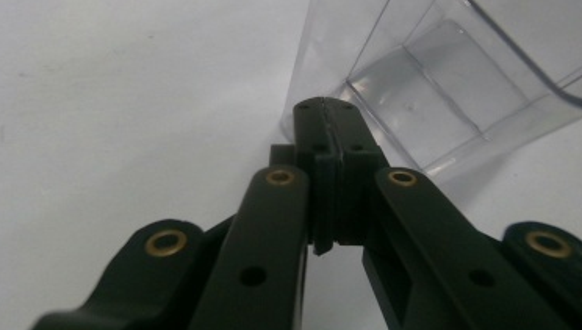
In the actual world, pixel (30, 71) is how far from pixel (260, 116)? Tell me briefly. Close to 4in.
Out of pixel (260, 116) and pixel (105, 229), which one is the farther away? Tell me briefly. Farther: pixel (260, 116)
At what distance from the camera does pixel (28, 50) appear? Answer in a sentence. It's 6in away.
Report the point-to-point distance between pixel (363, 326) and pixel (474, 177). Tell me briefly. 3in or so.
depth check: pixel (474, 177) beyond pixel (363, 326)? yes
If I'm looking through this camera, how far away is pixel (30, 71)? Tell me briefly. Around 6in.
